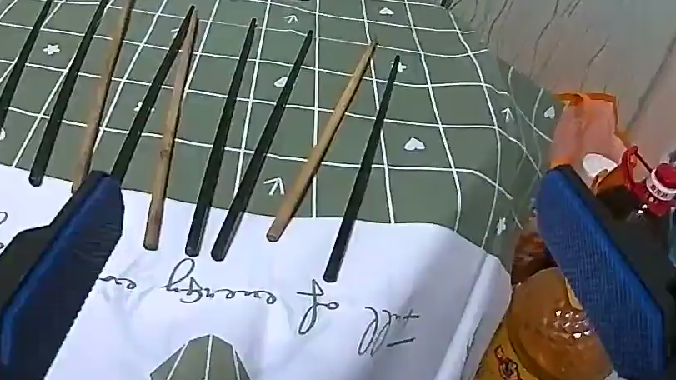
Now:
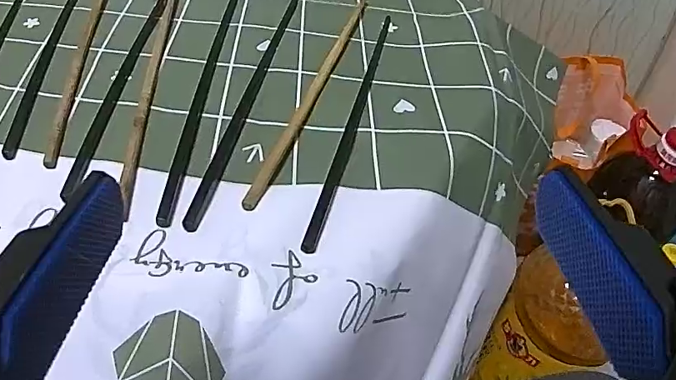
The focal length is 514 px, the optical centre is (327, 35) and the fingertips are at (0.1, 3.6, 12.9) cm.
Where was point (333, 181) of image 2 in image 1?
[351, 214]
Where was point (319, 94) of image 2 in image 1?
[335, 131]
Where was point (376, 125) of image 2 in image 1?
[389, 162]
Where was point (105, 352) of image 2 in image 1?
[142, 375]
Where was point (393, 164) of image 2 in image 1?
[405, 199]
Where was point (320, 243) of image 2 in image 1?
[340, 273]
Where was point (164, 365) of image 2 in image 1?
out of view
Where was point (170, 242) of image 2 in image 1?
[199, 271]
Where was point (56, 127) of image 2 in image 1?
[82, 155]
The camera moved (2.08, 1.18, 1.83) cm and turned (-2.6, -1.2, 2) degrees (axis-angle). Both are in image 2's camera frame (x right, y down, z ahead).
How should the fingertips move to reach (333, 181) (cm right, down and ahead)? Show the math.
Match in image 1: (351, 214)
Lens distortion: small
Corrected for the turn = (351, 214) rotated by (2.6, 1.2, -2) degrees = (367, 187)
Shift in x = 367 − 333 = 34 px
Pixels from centre = 367 − 327 = 40 px
Depth = (focal length × move right − pixels from centre × move ahead) / shift = (514 × 2.08 − 40 × 1.83) / 34 = (1069.12 − 73.2) / 34 = 995.92 / 34 = 29.3 cm
Right of the camera ≈ 0.4 cm
Down from the camera ≈ 8.5 cm
Offset = (right, down, depth) − fingertips = (0.4, 8.5, 29.3) − (0.1, 3.6, 12.9) = (0.3, 4.9, 16.4) cm
If I closed now, would that point be between the fingertips? no
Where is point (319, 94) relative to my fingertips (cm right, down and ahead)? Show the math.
Match in image 1: (335, 131)
Lens distortion: small
Corrected for the turn = (335, 131) rotated by (2.6, 1.2, -2) degrees = (349, 107)
Shift in x = 349 − 319 = 30 px
Pixels from centre = 349 − 327 = 22 px
Depth = (focal length × move right − pixels from centre × move ahead) / shift = (514 × 2.08 − 22 × 1.83) / 30 = (1069.12 − 40.26) / 30 = 1028.86 / 30 = 34.3 cm
Right of the camera = (x − centre x) × depth / focal length = (319 − 327) × 34.3 / 514 = -0.5 cm
Down from the camera = (y − centre y) × depth / focal length = (94 − 35) × 34.3 / 514 = 3.9 cm
Offset = (right, down, depth) − fingertips = (-0.5, 3.9, 34.3) − (0.1, 3.6, 12.9) = (-0.6, 0.3, 21.4) cm
If I closed now, would that point be between the fingertips? no
